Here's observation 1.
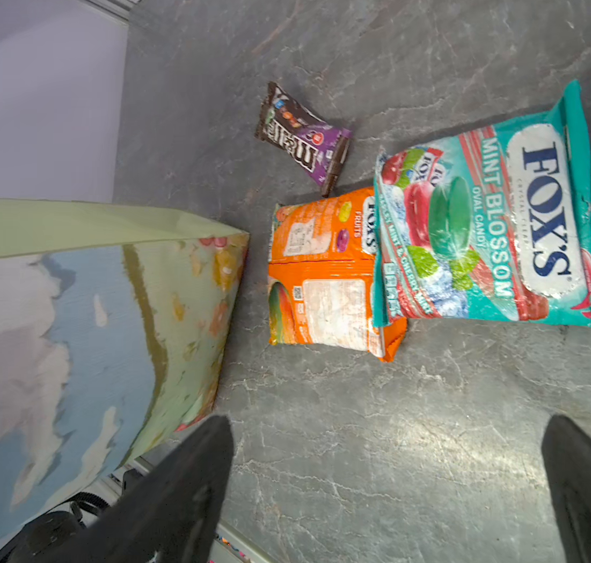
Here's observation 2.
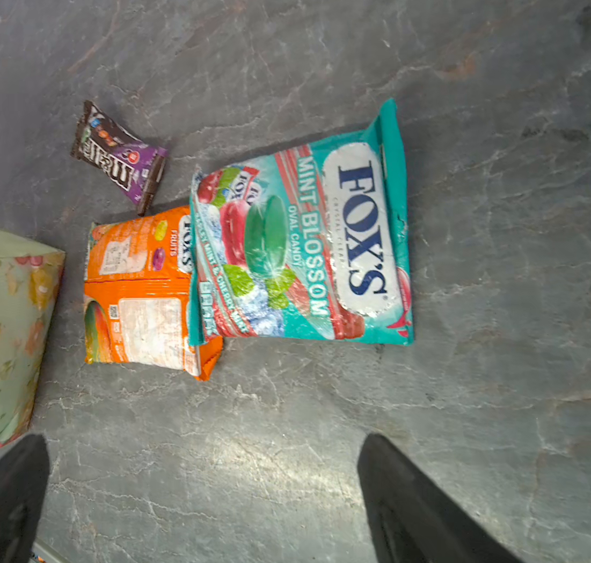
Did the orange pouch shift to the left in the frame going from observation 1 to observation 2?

Yes.

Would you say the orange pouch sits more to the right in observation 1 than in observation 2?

Yes.

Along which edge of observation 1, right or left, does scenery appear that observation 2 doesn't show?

Left.

